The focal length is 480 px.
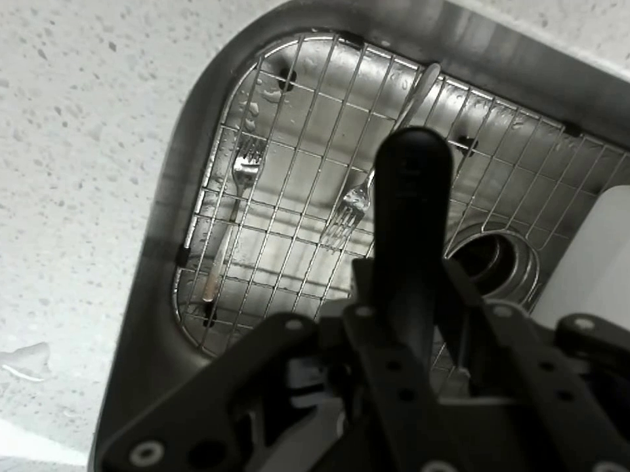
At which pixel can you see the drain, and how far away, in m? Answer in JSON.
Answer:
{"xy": [485, 259], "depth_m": 0.567}

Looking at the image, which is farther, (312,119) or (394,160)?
(312,119)

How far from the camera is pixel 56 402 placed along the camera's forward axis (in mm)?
256

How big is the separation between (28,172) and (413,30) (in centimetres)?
31.0

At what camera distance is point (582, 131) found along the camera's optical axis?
473 mm

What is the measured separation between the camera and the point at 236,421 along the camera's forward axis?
0.298ft

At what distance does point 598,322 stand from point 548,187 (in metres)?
0.423

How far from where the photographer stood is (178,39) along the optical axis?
0.635 feet

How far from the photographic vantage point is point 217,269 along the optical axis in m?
0.484

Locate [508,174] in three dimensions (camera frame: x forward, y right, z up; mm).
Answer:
(489, 197, 63)

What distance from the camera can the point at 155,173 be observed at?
0.704ft

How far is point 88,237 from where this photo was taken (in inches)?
8.73

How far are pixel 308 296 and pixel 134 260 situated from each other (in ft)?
0.972

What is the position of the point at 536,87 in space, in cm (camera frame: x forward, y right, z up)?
(41.0, 18.8, 12.7)

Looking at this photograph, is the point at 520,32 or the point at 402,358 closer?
the point at 402,358

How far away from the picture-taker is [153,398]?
0.449 metres

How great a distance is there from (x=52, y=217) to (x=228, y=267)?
0.900ft

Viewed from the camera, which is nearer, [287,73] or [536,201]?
[287,73]
